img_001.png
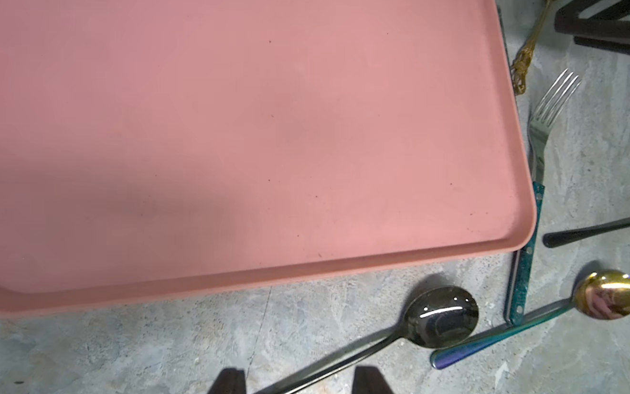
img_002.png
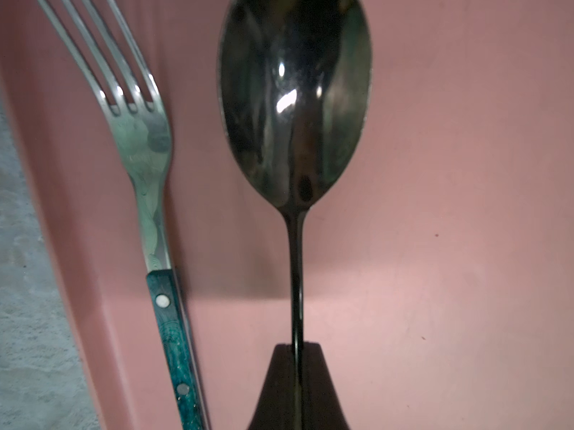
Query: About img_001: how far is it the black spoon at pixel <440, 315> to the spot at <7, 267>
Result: Roughly 24.9 cm.
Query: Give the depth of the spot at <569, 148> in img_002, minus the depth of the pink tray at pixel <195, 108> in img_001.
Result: -10.0 cm.
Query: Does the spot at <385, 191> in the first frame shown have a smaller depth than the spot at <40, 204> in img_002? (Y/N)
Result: N.
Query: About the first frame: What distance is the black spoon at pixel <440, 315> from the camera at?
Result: Roughly 21.8 cm.
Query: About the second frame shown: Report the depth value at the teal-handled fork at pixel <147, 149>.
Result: Roughly 10.2 cm.
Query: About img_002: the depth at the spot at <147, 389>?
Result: Roughly 13.2 cm.
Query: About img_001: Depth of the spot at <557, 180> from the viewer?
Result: Roughly 31.0 cm.
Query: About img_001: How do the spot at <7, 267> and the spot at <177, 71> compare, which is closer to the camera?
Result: The spot at <7, 267>.
